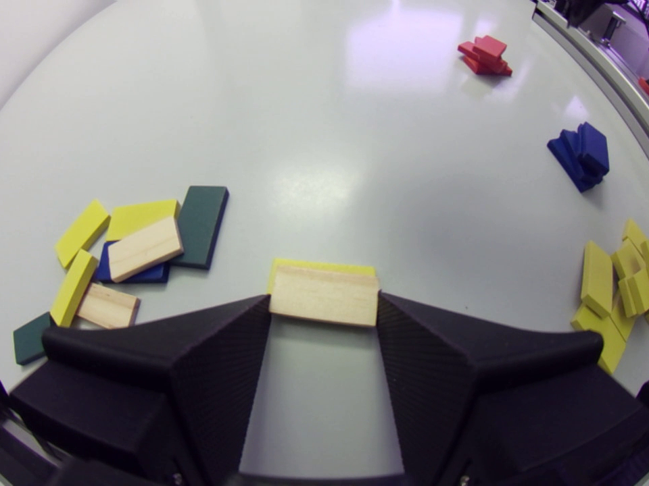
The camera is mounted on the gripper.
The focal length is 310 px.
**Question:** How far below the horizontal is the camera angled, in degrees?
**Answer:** ~64°

